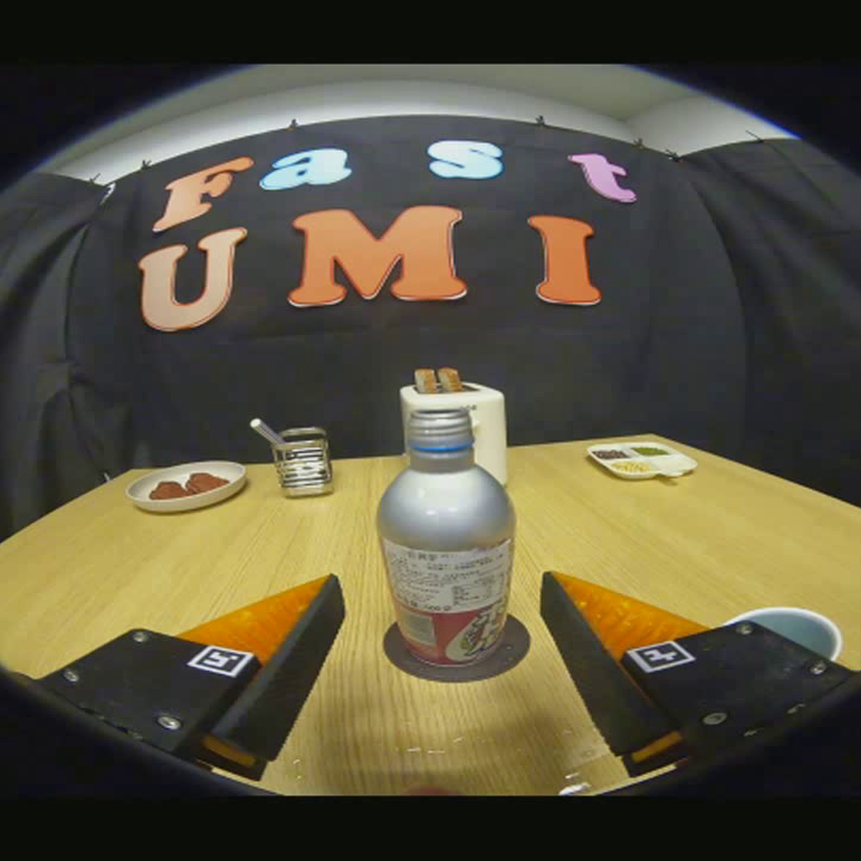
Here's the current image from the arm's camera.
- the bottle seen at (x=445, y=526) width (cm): 6.2
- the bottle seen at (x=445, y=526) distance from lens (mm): 163
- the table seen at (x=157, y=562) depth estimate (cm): 31.7
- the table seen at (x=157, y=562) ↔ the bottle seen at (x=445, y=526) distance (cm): 34.0
